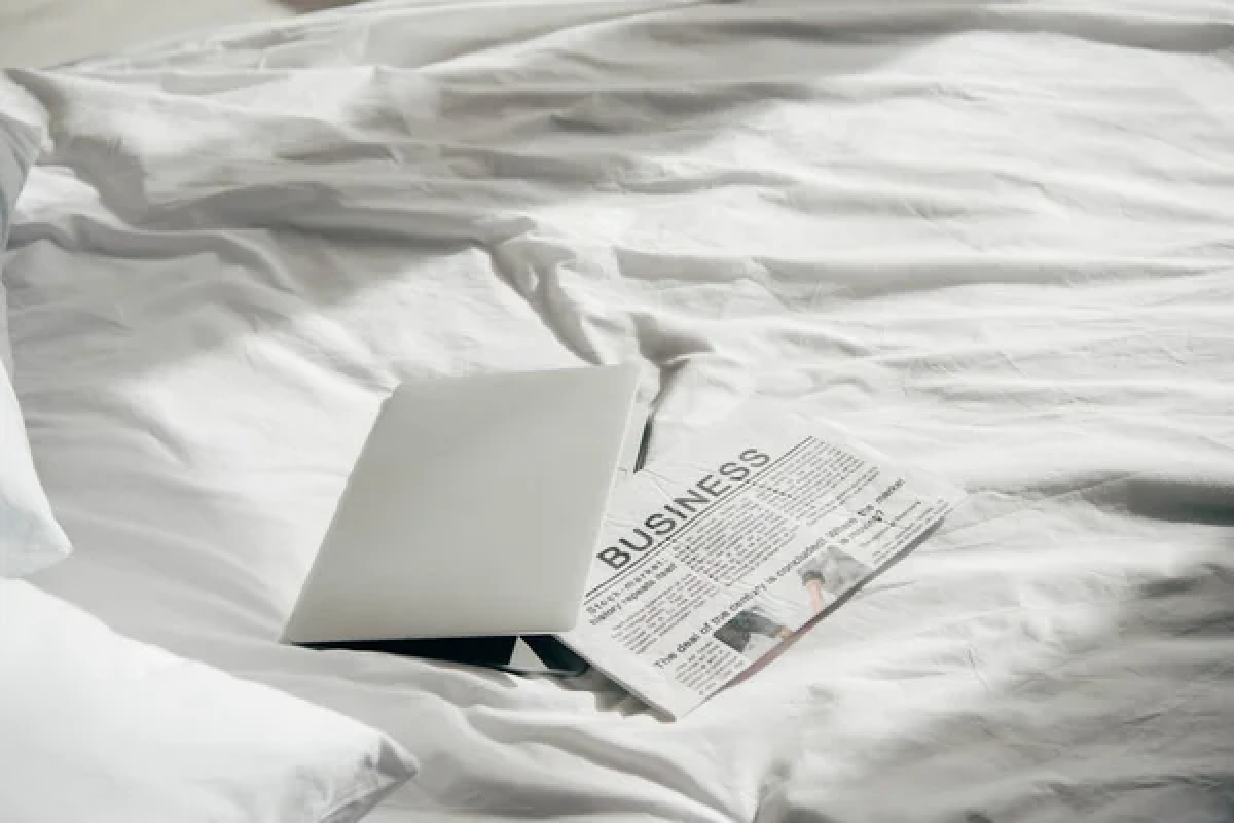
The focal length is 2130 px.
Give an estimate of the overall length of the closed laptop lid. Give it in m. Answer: Approx. 0.32 m.
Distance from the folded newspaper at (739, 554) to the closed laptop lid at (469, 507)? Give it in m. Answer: Approx. 0.21 m.
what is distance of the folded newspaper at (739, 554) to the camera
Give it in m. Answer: Approx. 1.56 m.
